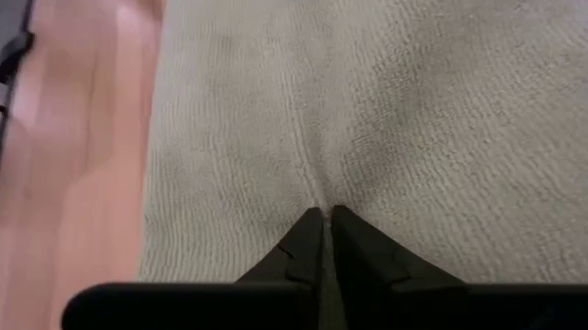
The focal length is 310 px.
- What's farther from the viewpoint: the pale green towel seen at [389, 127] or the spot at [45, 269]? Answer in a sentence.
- The spot at [45, 269], it's more distant.
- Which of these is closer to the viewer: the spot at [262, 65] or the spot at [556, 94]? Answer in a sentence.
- The spot at [556, 94] is nearer the lens.
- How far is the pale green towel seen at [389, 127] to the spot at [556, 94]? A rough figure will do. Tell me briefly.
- Estimated: 2 in.
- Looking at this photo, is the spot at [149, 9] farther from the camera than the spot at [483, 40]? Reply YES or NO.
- YES
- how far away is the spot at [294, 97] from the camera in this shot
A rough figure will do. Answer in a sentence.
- Its depth is about 5 in.
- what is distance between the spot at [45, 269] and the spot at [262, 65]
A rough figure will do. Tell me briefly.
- 7 in or so.
